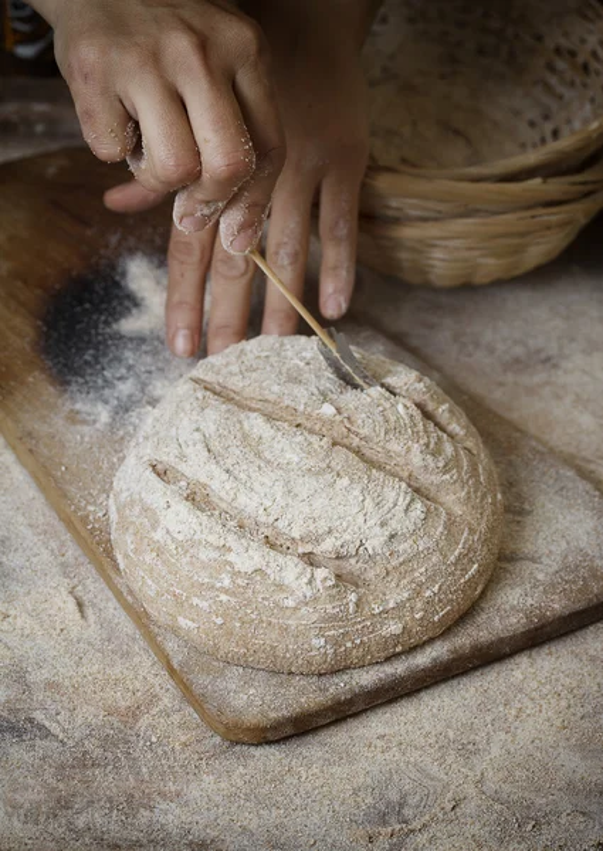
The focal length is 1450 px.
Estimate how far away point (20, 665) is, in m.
0.780
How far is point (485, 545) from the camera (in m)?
0.802
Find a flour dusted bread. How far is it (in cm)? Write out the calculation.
Location: (304, 509)
Edge pixels: (111, 498), (500, 521)
Apparent size = √((500 - 111)² + (521 - 498)²) = 390 px
Actual size ≈ 21.0 cm
Depth = focal length × actual size / apparent size = 1450 × 21.0 / 390 = 78.1 cm
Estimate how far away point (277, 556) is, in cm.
76.0
